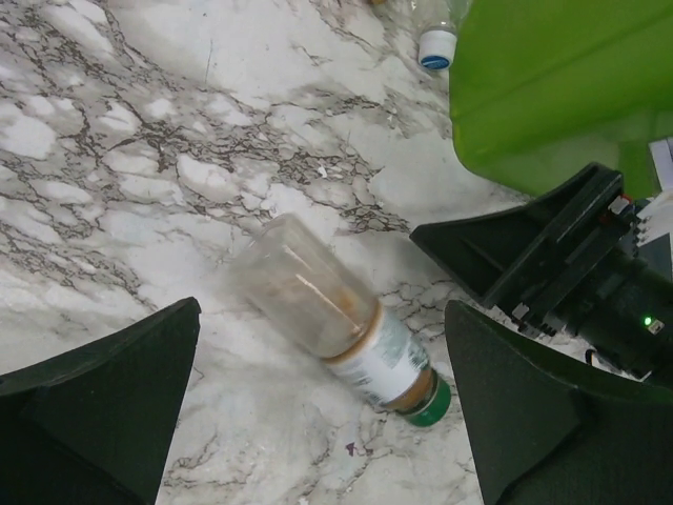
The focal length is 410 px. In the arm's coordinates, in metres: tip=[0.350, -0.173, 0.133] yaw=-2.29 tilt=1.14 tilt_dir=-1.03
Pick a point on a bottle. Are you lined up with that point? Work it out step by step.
Bottle: pixel (286, 273)
Where the gripper would land, going straight down: (220, 317)
Gap right in the picture ≈ 0.029 m
Gap up in the picture ≈ 0.026 m
Picture right, in the arm's axes = (cos(yaw), sin(yaw)) = (cos(-2.29), sin(-2.29)) = (-0.659, -0.752)
Picture up, in the arm's axes = (-sin(yaw), cos(yaw)) = (0.752, -0.659)
Move = gap right · picture right + gap up · picture up = 0.029 · (-0.659, -0.752) + 0.026 · (0.752, -0.659) = (0.000, -0.039) m
Goal = tip + move = (0.350, -0.173) + (0.000, -0.039) = (0.350, -0.212) m
Distance to move = √(0.000² + (-0.039)²) = 0.039 m
Lined up (within 0.02 m)? 0.039 ≥ 0.02, so no
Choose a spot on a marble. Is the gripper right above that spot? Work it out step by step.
Marble: pixel (166, 125)
Where the gripper would land, going straight down: (220, 317)
Gap right in the picture ≈ -0.039 m
Gap up in the picture ≈ 0.112 m
Picture right, in the arm's axes = (cos(yaw), sin(yaw)) = (cos(-2.29), sin(-2.29)) = (-0.659, -0.752)
Picture up, in the arm's axes = (-sin(yaw), cos(yaw)) = (0.752, -0.659)
Move = gap right · picture right + gap up · picture up = -0.039 · (-0.659, -0.752) + 0.112 · (0.752, -0.659) = (0.110, -0.044) m
Goal = tip + move = (0.350, -0.173) + (0.110, -0.044) = (0.460, -0.217) m
Distance to move = √(0.110² + (-0.044)²) = 0.118 m
Lined up (within 0.02 m)? 0.118 ≥ 0.02, so no
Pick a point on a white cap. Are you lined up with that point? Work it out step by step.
White cap: pixel (437, 42)
Where the gripper would land, going straight down: (220, 317)
Gap right in the picture ≈ 0.162 m
Gap up in the picture ≈ 0.230 m
Picture right, in the arm's axes = (cos(yaw), sin(yaw)) = (cos(-2.29), sin(-2.29)) = (-0.659, -0.752)
Picture up, in the arm's axes = (-sin(yaw), cos(yaw)) = (0.752, -0.659)
Move = gap right · picture right + gap up · picture up = 0.162 · (-0.659, -0.752) + 0.230 · (0.752, -0.659) = (0.066, -0.273) m
Goal = tip + move = (0.350, -0.173) + (0.066, -0.273) = (0.416, -0.446) m
Distance to move = √(0.066² + (-0.273)²) = 0.281 m
Lined up (within 0.02 m)? 0.281 ≥ 0.02, so no
